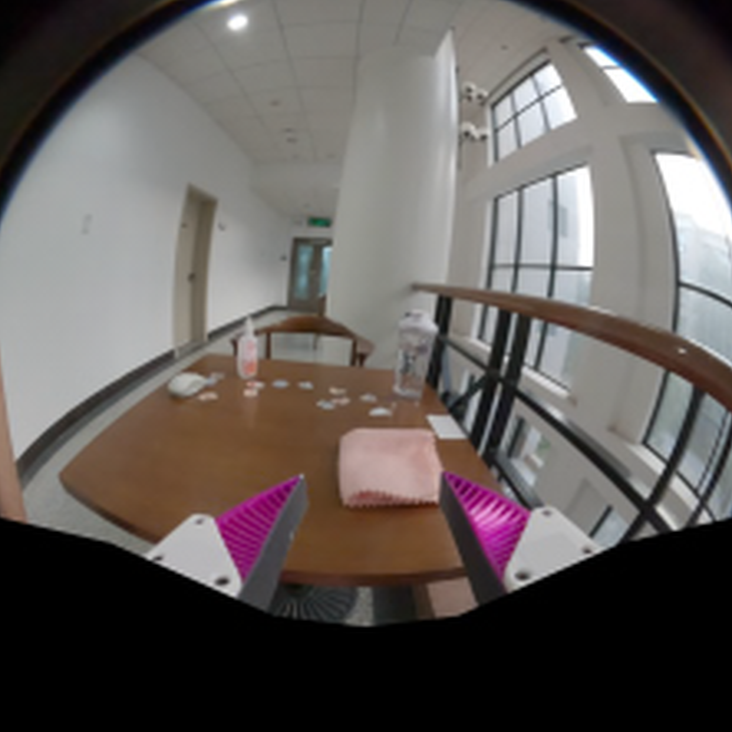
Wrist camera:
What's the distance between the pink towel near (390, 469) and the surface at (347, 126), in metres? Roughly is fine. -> 4.40 m
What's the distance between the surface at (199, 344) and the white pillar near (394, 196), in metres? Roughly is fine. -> 3.31 m
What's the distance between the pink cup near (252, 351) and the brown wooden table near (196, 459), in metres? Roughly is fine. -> 0.38 m
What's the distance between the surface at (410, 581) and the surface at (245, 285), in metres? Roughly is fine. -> 5.65 m
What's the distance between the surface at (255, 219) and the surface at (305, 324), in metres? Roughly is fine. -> 4.83 m
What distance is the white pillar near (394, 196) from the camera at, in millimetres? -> 1634 mm
